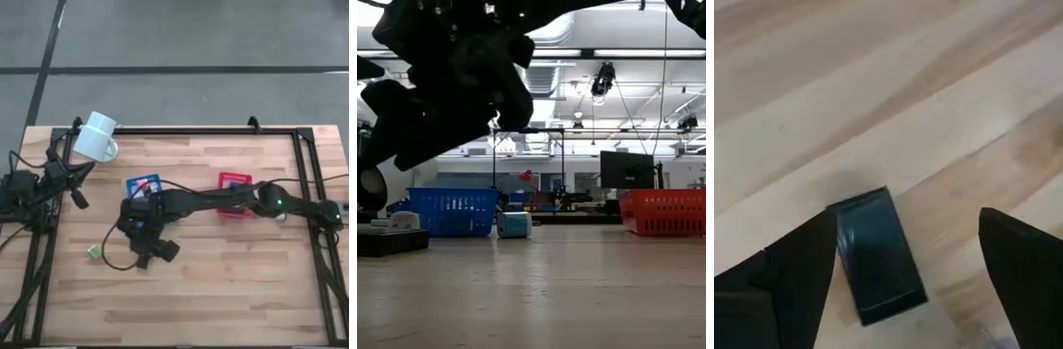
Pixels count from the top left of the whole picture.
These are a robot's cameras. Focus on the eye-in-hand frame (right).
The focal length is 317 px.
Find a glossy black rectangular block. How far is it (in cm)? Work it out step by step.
Location: (874, 254)
Edge pixels: (853, 198), (896, 314)
Size in pixels = sqrt((896 - 853)^2 + (314 - 198)^2) = 124 px
Real size: about 6.1 cm
Depth = focal length * real size / size in pixels = 317 * 6.1 / 124 = 15.6 cm
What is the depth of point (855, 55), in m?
0.21
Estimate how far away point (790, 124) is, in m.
0.19
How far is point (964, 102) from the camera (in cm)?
20.6
